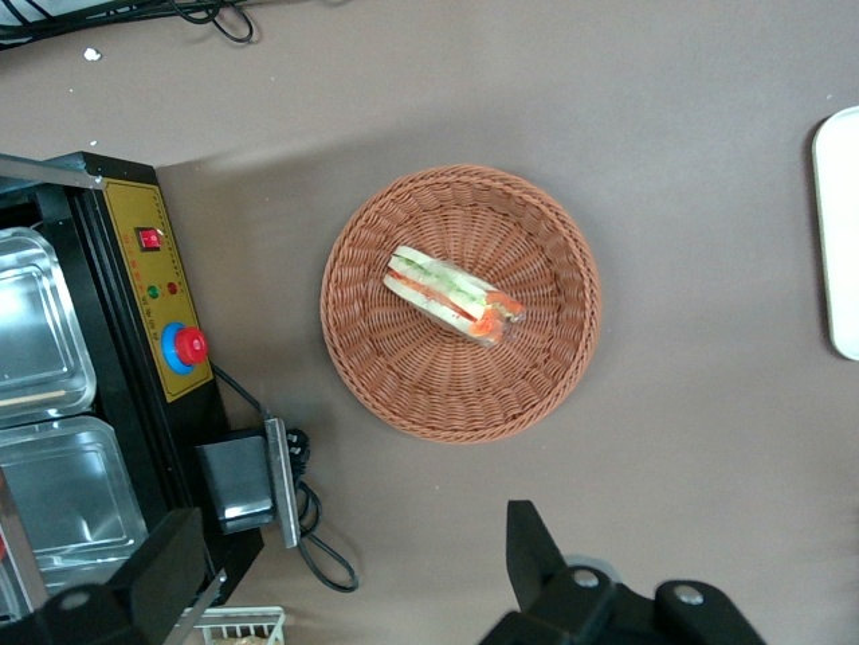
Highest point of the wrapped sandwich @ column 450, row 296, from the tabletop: 13.3 cm
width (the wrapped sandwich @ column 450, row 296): 5.2 cm
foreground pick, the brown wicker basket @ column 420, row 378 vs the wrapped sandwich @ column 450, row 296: the wrapped sandwich
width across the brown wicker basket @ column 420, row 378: 29.1 cm
